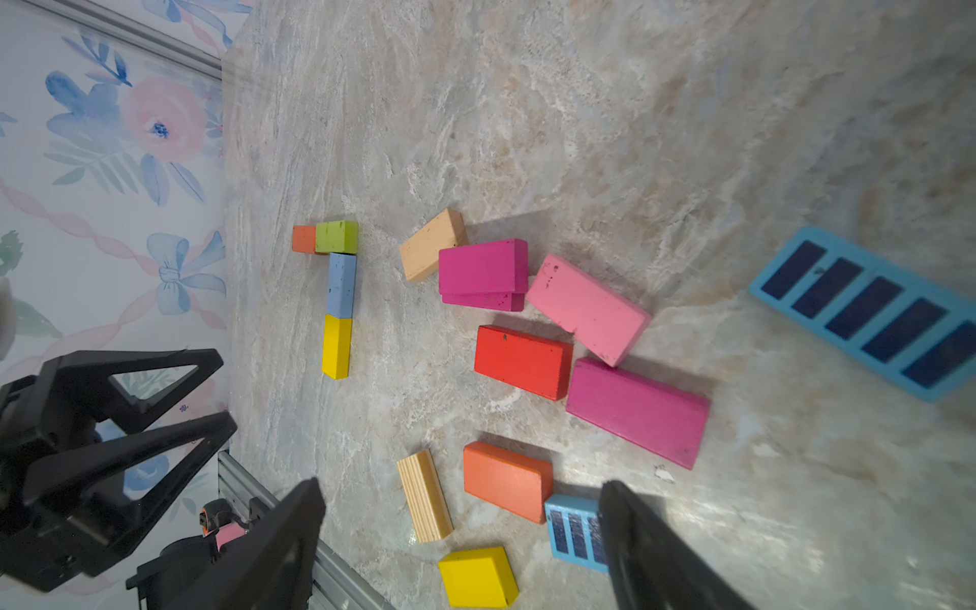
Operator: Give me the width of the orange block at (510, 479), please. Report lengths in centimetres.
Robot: 3.4 cm.
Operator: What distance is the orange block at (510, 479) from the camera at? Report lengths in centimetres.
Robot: 21.4 cm.
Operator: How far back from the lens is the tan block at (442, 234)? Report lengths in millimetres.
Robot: 251 mm.
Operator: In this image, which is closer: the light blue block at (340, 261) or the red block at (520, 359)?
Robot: The red block.
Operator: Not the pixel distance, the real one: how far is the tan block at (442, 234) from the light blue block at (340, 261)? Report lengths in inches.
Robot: 5.6 in.
